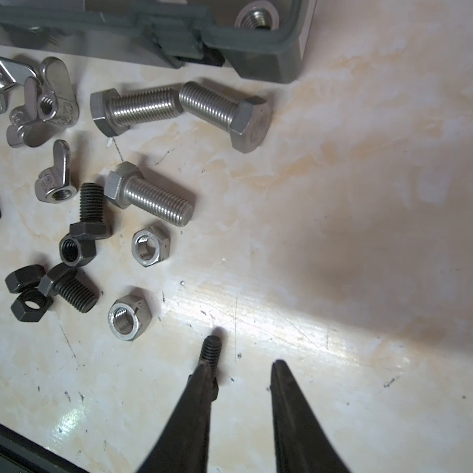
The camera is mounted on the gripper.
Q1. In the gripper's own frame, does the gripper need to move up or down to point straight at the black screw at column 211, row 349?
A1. down

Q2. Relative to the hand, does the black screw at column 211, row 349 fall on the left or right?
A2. left

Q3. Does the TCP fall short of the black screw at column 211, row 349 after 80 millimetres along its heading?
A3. nope

